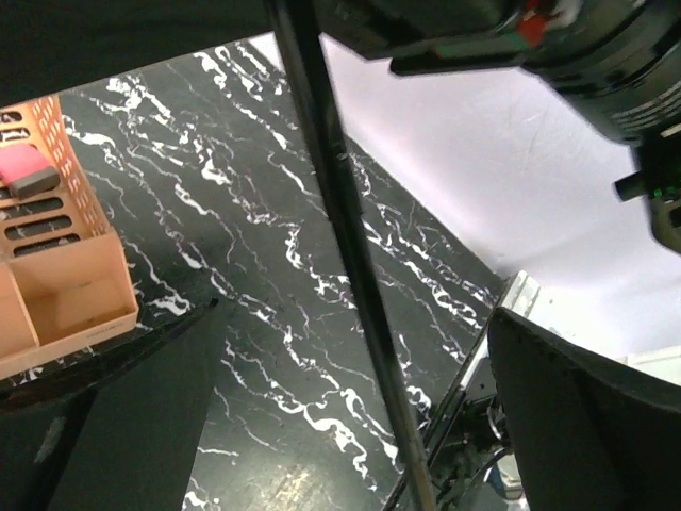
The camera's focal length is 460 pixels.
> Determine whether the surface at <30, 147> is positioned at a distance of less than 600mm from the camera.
Yep.
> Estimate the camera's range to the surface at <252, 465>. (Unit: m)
0.454
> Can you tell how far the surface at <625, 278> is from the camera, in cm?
65.7
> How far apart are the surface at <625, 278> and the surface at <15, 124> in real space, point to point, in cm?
80.6
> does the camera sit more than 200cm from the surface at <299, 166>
Nope.
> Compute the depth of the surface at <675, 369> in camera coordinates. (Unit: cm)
37.8
